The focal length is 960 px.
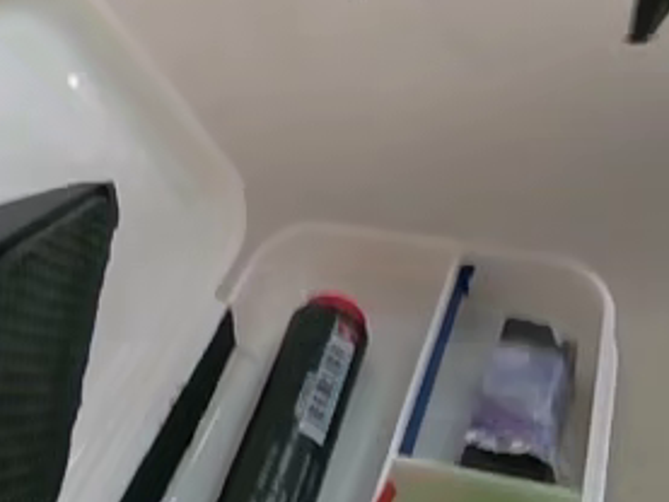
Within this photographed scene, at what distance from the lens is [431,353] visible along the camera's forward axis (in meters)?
0.21

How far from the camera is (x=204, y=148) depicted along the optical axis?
228 millimetres

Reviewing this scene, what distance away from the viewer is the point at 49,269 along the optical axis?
8.6 cm

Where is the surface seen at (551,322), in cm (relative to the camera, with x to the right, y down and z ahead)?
(5.1, 1.7, 22.5)

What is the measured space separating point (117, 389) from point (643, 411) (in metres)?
0.11

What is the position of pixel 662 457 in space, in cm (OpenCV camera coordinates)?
(6.8, 4.3, 19.9)

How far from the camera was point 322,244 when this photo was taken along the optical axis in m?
0.24

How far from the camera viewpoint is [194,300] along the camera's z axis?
217 mm

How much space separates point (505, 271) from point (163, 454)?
0.09 metres

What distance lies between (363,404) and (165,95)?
0.275 feet

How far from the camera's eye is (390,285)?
0.24 metres

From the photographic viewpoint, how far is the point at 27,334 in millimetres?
80

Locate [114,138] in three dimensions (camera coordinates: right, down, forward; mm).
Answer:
(-49, -25, 213)

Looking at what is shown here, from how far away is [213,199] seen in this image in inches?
9.08

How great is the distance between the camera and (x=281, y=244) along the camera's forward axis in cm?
23.5
